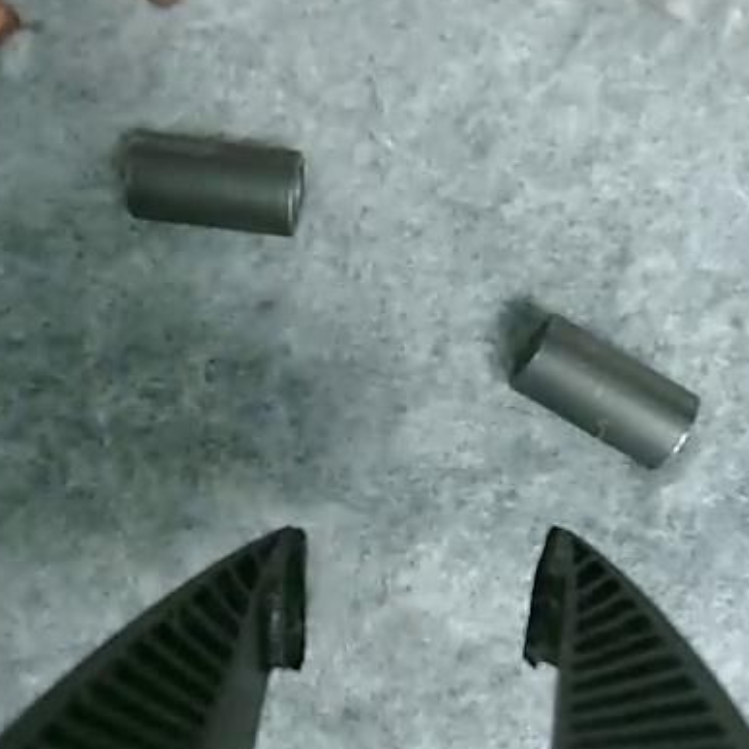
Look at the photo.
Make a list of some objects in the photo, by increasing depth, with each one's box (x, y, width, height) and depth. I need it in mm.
- dark grey metal cylinder: [511, 315, 188, 153]; 171 mm
- dark grey metal cylinder: [122, 132, 182, 104]; 175 mm

